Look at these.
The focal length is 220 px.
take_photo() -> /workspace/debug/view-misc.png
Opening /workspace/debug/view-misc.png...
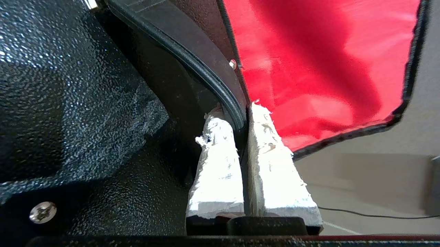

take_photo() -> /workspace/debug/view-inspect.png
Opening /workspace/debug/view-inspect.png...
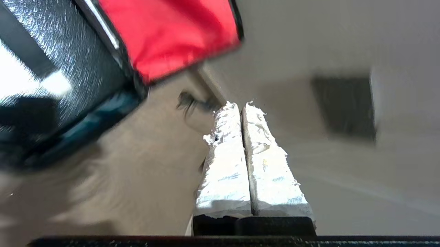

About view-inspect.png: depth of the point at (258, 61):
451 millimeters
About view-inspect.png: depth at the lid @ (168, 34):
357 millimeters
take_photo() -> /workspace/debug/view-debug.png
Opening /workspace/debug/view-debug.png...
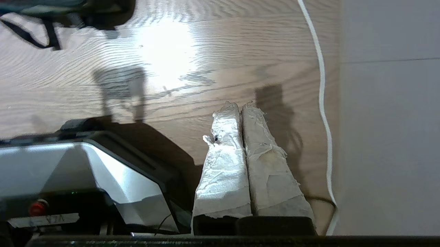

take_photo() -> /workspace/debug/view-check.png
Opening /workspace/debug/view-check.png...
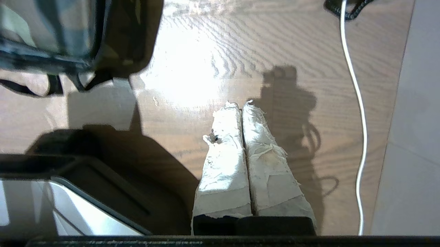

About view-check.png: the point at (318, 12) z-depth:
459 millimeters
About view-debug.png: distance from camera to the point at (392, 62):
457 millimeters
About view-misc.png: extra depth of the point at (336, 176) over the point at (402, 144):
130 millimeters
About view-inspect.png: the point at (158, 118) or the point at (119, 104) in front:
the point at (119, 104)
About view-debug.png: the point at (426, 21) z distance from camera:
378 millimeters
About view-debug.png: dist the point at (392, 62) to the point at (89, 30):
735 millimeters
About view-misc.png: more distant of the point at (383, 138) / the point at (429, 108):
the point at (383, 138)
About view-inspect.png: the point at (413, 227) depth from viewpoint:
489 millimeters
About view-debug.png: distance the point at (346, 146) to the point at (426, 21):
377 millimeters
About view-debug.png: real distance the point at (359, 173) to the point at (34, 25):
970 millimeters
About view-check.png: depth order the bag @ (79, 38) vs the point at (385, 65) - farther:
the point at (385, 65)
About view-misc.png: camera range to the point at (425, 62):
261 millimeters
